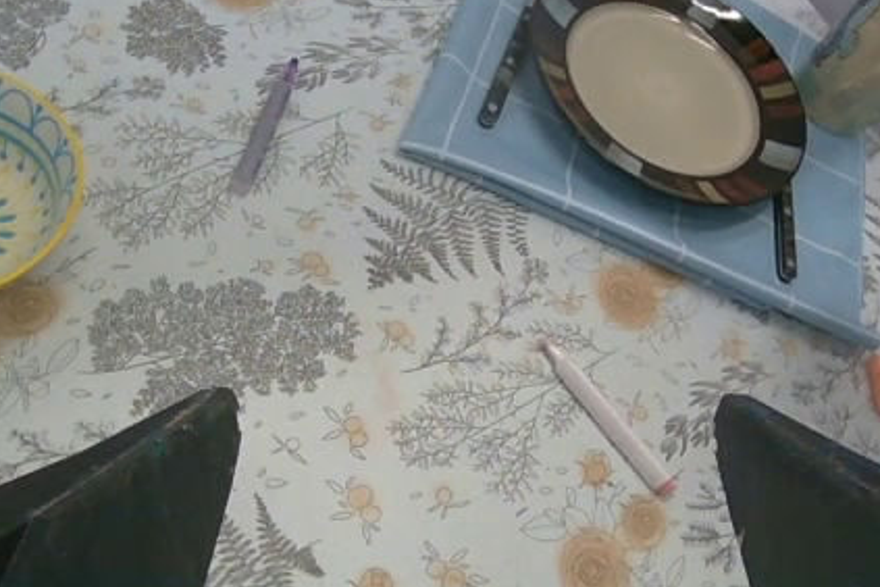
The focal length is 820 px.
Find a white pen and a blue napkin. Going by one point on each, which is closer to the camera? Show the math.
White pen: at (575, 379), depth ≈ 46.1 cm
Blue napkin: at (533, 161), depth ≈ 52.7 cm
Compare the depths: 46.1 < 52.7
Answer: white pen
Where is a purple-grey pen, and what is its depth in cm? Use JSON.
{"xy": [271, 117], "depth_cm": 47.1}
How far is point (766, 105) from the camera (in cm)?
61.4
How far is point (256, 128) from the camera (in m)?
0.465
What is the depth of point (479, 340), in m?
0.461
